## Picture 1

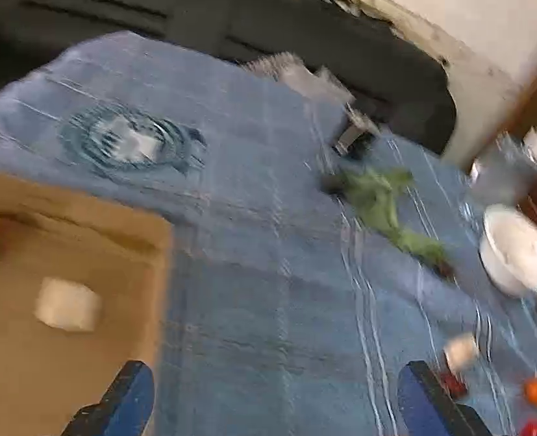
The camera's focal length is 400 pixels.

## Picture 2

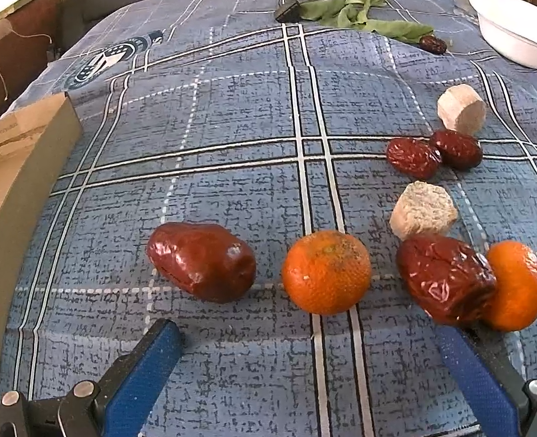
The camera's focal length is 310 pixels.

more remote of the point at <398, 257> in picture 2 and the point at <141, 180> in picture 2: the point at <141, 180> in picture 2
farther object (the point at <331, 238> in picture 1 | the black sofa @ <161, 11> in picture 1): the black sofa @ <161, 11> in picture 1
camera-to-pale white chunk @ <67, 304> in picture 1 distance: 20.5 cm
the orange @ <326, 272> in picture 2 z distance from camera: 9.7 cm
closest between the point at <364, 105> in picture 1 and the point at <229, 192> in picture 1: the point at <229, 192> in picture 1
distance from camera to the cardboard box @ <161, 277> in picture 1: 23.4 cm
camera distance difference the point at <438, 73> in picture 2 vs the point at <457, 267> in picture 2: 11.2 cm
